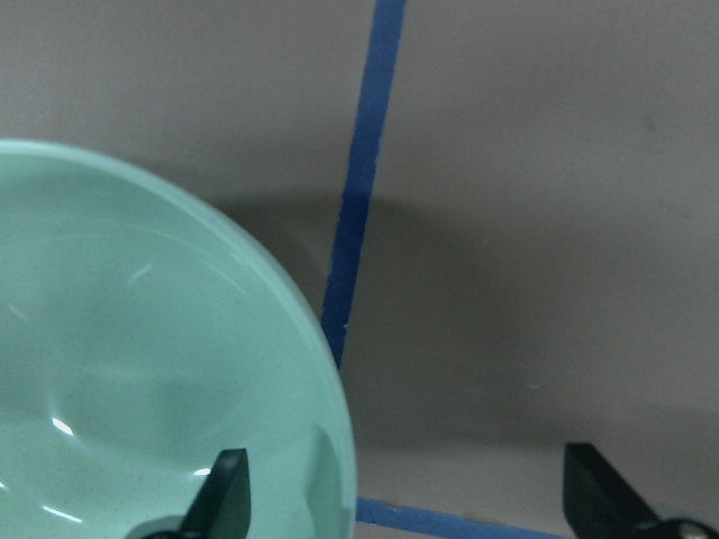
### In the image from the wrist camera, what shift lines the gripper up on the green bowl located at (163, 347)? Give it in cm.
I'd say 8.1 centimetres to the left and 2.9 centimetres up.

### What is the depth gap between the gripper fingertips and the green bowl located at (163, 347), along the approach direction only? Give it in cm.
2.3 centimetres from the fingertips.

